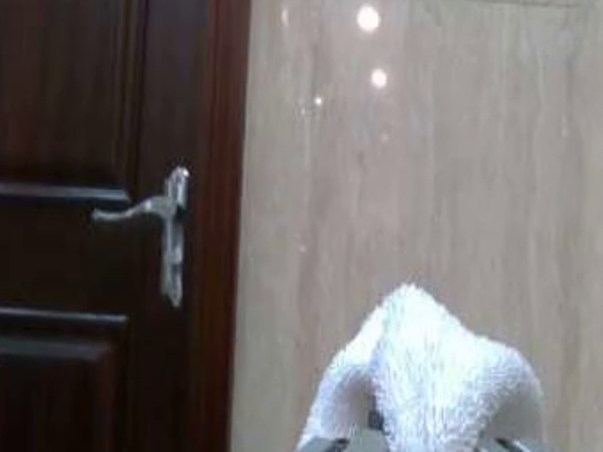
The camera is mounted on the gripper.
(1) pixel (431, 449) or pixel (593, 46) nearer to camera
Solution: pixel (431, 449)
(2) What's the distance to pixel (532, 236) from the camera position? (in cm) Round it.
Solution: 70
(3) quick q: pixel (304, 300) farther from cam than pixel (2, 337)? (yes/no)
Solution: no
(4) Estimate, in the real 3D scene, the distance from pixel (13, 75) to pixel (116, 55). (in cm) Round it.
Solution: 16
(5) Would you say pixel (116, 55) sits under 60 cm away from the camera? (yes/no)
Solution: no
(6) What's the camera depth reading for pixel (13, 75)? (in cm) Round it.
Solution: 93
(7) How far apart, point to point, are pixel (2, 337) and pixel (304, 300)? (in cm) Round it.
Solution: 48
